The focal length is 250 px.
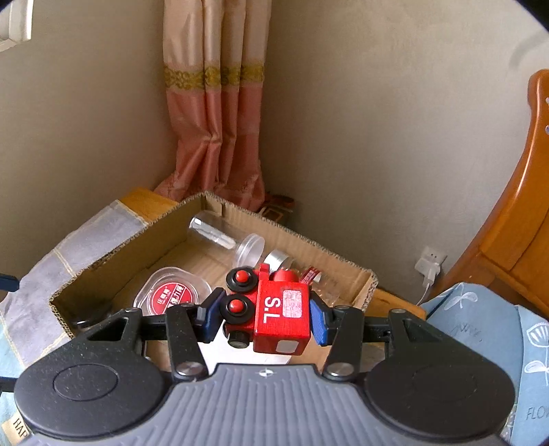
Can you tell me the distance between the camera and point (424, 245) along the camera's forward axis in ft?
2.44

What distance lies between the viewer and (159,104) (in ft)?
1.91

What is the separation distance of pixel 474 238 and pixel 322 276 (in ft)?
1.84

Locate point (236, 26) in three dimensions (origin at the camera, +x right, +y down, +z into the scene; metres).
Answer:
(-0.065, -0.467, 0.429)

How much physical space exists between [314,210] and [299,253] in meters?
0.66

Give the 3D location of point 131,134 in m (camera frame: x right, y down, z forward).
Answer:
(-0.350, -0.263, 0.564)

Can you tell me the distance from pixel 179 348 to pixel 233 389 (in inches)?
0.98

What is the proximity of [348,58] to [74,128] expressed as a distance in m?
0.72

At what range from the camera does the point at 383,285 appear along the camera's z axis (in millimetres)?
930

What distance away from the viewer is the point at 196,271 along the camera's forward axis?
31.8cm

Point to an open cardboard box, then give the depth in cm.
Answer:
(127, 260), 26.8 cm

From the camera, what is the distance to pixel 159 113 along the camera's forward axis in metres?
0.60

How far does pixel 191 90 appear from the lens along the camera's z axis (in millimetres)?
496

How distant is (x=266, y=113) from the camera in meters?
0.81

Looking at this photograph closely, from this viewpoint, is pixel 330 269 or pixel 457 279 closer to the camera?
pixel 330 269

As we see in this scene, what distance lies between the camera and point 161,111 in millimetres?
602

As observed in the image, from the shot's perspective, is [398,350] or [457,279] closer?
[398,350]

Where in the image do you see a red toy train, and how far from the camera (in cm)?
[280, 317], 11.6 cm

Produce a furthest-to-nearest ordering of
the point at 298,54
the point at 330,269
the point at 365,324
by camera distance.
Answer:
the point at 298,54, the point at 330,269, the point at 365,324
